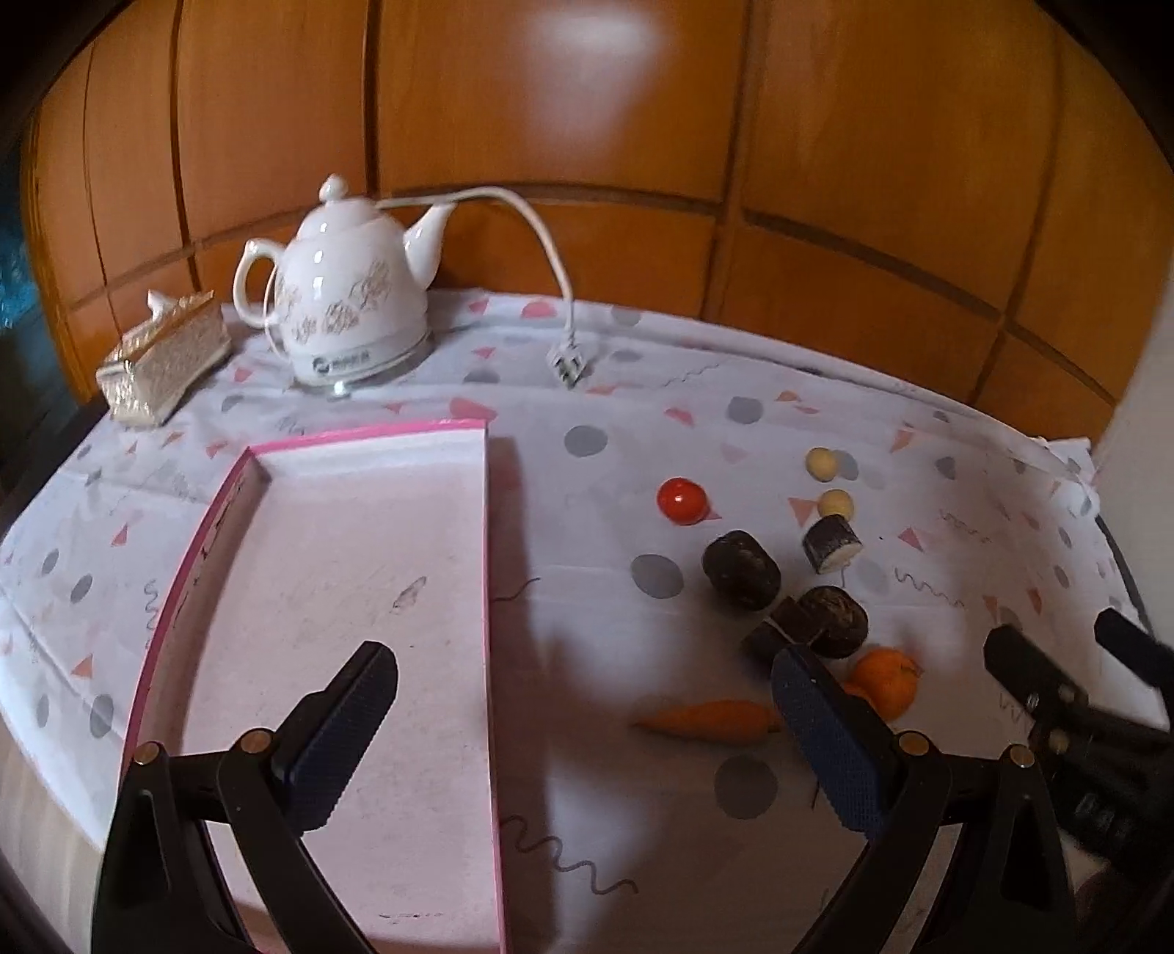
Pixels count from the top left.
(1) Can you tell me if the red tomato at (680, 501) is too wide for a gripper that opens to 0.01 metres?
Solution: Yes.
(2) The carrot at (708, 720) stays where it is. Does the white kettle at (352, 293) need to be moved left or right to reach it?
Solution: right
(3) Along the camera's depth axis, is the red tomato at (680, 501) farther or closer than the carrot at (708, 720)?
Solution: farther
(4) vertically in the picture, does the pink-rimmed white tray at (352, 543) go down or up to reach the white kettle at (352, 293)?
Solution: up
